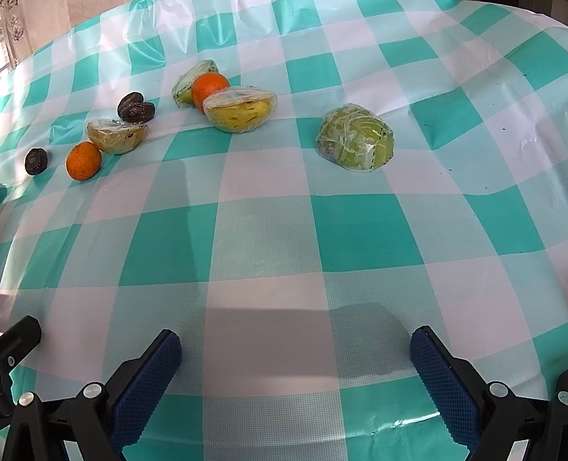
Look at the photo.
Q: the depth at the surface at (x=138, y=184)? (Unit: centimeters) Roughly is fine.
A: 19
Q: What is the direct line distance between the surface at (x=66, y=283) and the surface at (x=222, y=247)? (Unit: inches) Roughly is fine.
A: 4
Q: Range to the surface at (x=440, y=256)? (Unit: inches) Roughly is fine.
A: 5
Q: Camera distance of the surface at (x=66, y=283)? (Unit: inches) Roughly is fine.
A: 5
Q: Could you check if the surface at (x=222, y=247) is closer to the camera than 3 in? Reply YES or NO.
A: NO.
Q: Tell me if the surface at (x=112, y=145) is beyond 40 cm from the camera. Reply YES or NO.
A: NO.
